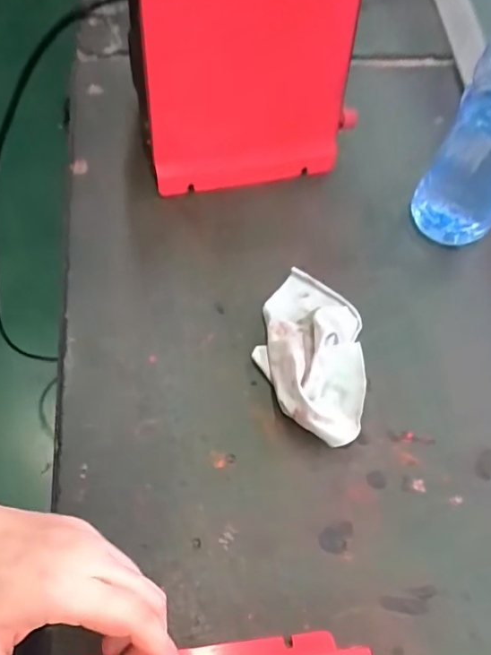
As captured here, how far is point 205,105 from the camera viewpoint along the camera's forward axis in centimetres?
50.6

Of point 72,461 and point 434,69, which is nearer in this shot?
point 72,461

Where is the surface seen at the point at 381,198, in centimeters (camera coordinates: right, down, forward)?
(12.2, -10.6, 56.3)

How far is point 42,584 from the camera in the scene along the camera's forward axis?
0.225 metres

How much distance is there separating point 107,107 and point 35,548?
0.459 metres

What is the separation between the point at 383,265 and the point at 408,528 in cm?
23.7

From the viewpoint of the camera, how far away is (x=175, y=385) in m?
0.426

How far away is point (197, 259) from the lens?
0.507m

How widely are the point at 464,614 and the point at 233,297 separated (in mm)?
296

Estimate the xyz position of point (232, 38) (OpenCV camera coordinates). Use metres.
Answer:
(-0.013, -0.202, 0.476)

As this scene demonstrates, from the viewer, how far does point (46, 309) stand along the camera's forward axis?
1237mm

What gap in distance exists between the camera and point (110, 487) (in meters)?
0.370

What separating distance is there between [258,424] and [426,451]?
0.127 metres

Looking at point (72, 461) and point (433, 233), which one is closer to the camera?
point (72, 461)

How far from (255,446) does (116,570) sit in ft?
0.559

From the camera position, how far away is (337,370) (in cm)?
43.1

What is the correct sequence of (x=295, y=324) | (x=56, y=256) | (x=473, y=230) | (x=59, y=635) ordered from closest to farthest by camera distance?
(x=59, y=635) → (x=295, y=324) → (x=473, y=230) → (x=56, y=256)

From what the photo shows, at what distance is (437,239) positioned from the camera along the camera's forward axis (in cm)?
54.0

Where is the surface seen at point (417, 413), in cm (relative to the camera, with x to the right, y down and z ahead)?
(13.1, 7.2, 42.8)

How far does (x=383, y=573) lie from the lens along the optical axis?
0.351 metres

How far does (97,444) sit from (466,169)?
36.4cm

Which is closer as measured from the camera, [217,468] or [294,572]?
[294,572]

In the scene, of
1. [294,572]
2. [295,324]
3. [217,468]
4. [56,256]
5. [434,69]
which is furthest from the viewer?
[56,256]
